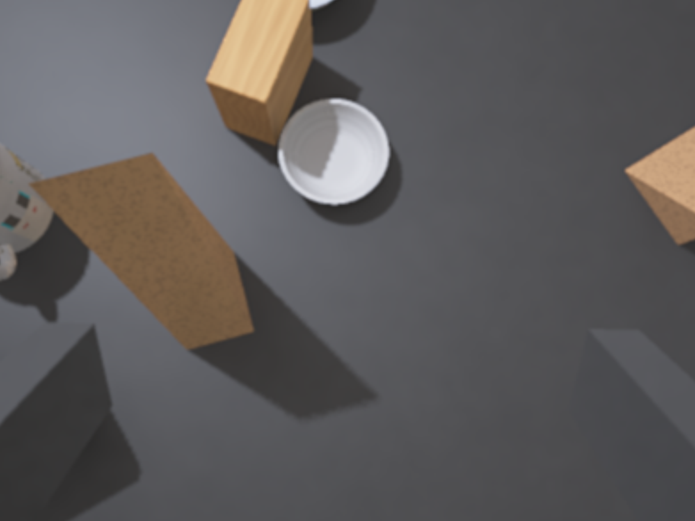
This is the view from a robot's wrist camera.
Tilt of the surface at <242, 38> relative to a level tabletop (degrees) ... 0°
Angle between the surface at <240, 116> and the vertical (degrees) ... 0°
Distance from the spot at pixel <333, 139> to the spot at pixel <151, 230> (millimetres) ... 200 millimeters
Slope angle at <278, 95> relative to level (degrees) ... 89°
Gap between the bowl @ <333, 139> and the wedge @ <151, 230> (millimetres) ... 66 millimeters
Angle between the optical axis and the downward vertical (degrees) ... 12°
